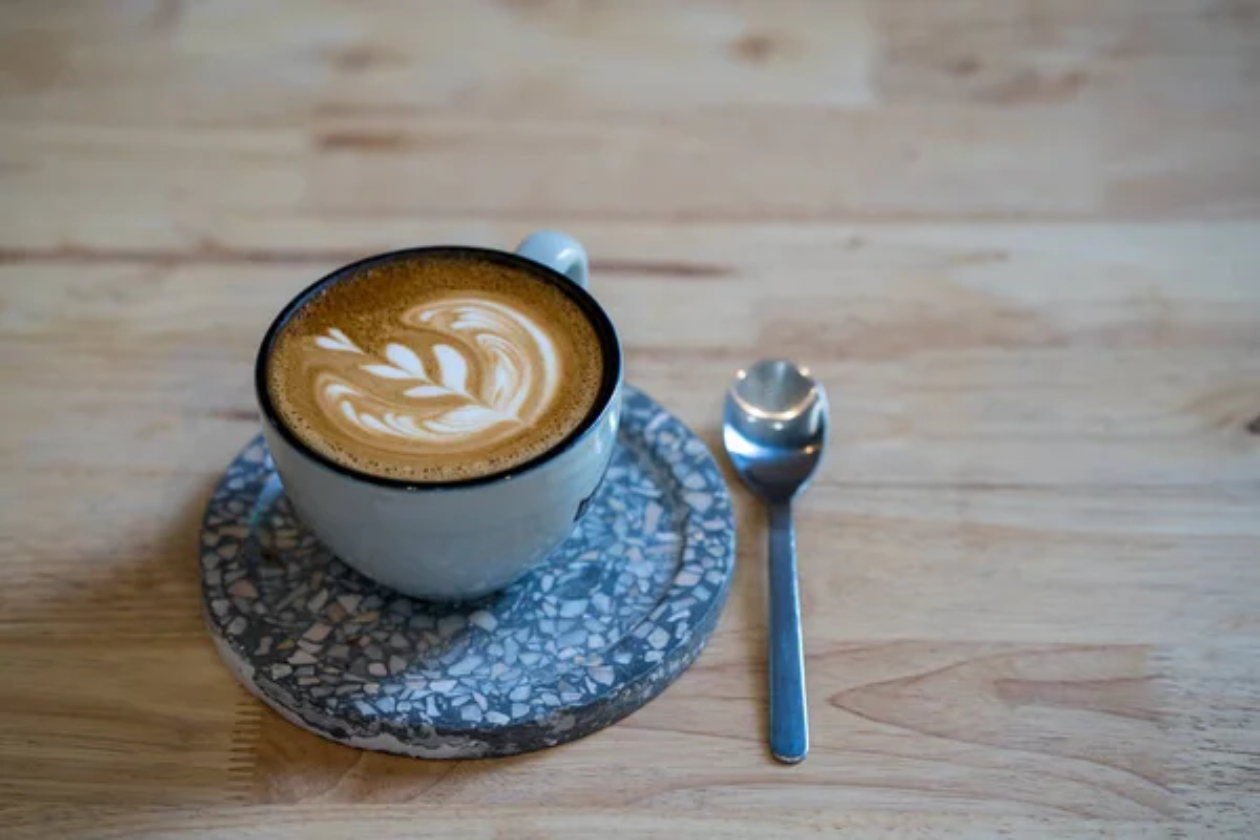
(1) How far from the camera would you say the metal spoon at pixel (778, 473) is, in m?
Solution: Maybe 0.585 metres.
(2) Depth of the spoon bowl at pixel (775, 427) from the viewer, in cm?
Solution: The spoon bowl at pixel (775, 427) sits about 59.6 centimetres away.
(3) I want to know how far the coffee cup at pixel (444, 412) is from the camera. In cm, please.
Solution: About 51.8 centimetres.
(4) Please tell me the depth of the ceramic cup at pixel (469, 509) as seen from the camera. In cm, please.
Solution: The camera is 49.7 centimetres from the ceramic cup at pixel (469, 509).
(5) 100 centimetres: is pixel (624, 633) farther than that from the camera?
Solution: nope
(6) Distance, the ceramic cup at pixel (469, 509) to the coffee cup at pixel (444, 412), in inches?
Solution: Looks like 1.2 inches.
